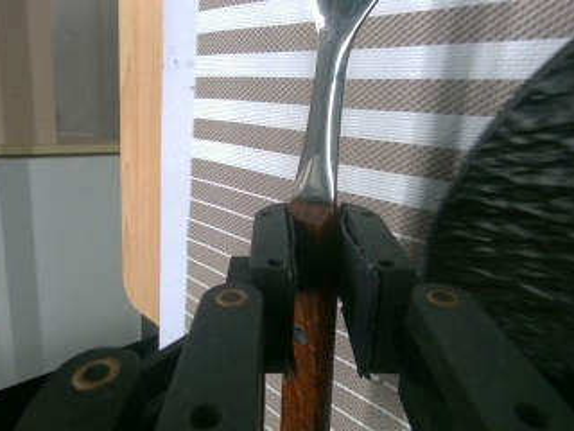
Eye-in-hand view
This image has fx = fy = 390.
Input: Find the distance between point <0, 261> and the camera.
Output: Somewhere near 105.0 cm.
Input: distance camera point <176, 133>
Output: Close to 23.6 cm.
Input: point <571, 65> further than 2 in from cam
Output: Yes
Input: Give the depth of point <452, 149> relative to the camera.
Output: I'd say 13.4 cm.
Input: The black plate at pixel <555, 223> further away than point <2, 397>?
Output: No
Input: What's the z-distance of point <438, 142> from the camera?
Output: Roughly 13.6 cm from the viewpoint.
